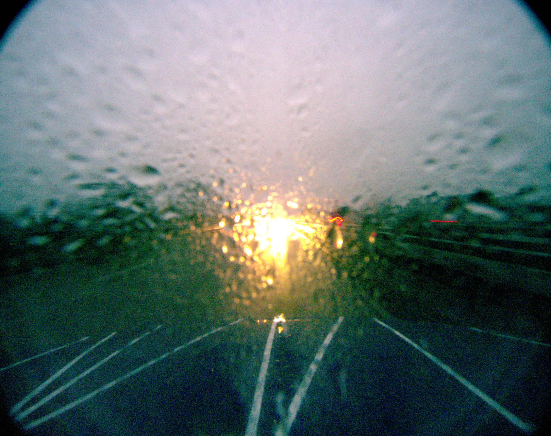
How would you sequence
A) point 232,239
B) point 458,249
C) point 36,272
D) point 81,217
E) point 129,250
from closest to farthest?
point 458,249
point 36,272
point 129,250
point 232,239
point 81,217

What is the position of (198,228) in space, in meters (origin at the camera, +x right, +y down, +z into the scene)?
(-10.61, 1.06, 26.13)

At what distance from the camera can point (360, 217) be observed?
139 ft

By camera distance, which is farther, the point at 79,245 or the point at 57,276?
the point at 79,245

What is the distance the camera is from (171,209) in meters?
44.1

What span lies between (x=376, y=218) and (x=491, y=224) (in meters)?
27.2

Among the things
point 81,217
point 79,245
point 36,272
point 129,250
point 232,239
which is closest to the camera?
point 36,272

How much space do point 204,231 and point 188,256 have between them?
15.1 metres

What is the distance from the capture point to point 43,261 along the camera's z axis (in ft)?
24.2

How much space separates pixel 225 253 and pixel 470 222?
12.8 metres

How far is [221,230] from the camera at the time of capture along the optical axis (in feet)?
97.8

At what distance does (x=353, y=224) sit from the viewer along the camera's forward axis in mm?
10561

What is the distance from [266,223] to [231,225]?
7824 millimetres

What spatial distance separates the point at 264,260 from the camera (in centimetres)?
754

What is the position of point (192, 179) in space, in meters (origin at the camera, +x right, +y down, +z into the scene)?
(-18.91, -8.93, 43.23)

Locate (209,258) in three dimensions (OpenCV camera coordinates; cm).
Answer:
(-290, 167, 842)

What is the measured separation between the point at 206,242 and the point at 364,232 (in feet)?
36.5

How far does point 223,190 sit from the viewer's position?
4399 centimetres

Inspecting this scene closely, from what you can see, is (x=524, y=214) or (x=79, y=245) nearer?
(x=79, y=245)

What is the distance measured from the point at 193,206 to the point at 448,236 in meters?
44.6

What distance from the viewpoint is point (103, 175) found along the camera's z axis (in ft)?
57.6

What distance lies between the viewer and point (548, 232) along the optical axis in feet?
35.3

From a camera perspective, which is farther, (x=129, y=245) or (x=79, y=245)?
(x=129, y=245)
